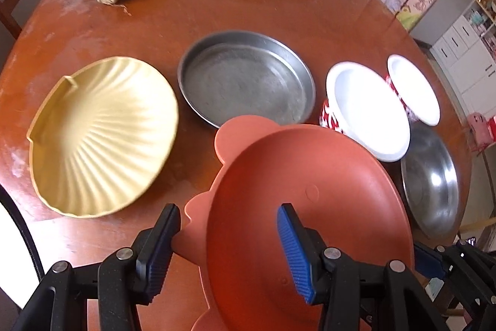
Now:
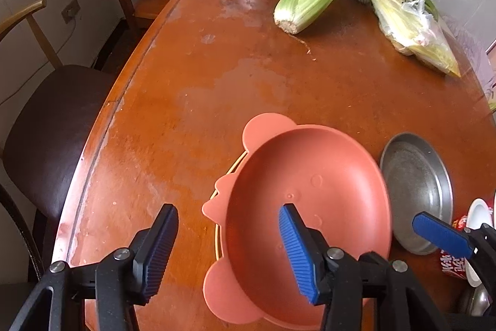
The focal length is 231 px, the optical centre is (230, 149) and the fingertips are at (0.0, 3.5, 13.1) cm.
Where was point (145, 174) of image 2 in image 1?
[9, 148]
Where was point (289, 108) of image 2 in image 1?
[100, 58]
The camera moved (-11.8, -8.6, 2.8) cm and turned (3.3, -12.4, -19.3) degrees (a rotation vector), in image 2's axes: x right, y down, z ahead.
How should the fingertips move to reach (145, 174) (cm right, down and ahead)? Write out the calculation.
Same point in image 1: (9, 148)
Lens distortion: too large to triangulate
Estimated depth ≈ 18.7 cm
Right of the camera ≈ -7.3 cm
Down from the camera ≈ 2.2 cm
From the fingertips = (right, down, depth) - fingertips = (-7.3, 2.2, 18.7) - (0.0, 3.5, 13.1) = (-7.3, -1.3, 5.6) cm
Between the fingers? no
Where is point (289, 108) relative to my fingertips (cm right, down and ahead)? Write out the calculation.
Same point in image 1: (100, 58)
Lens distortion: too large to triangulate
Estimated depth ≈ 22.5 cm
Right of the camera ≈ 5.9 cm
Down from the camera ≈ -4.1 cm
From the fingertips = (right, down, depth) - fingertips = (5.9, -4.1, 22.5) - (0.0, 3.5, 13.1) = (5.9, -7.6, 9.4) cm
Between the fingers? no
